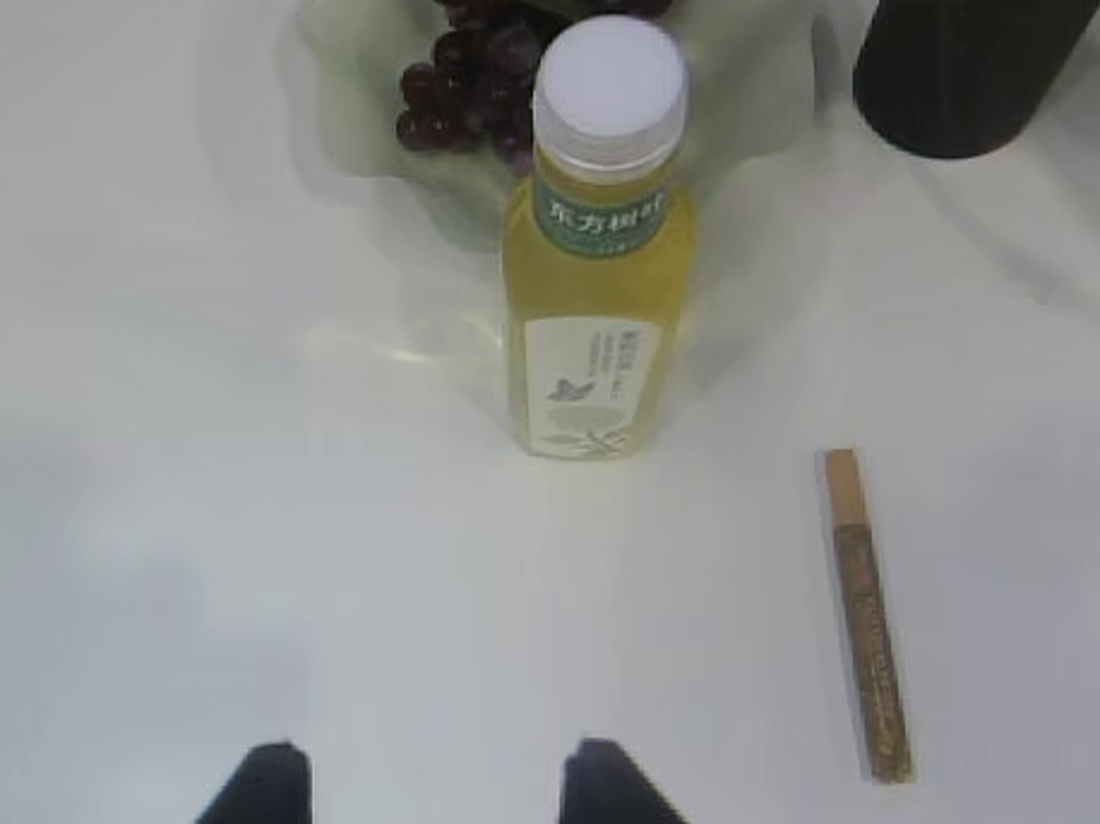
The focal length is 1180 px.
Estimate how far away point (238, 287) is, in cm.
53.3
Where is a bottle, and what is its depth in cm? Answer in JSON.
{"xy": [599, 239], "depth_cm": 34.9}
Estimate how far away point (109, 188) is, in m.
0.557
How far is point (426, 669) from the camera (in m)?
0.468
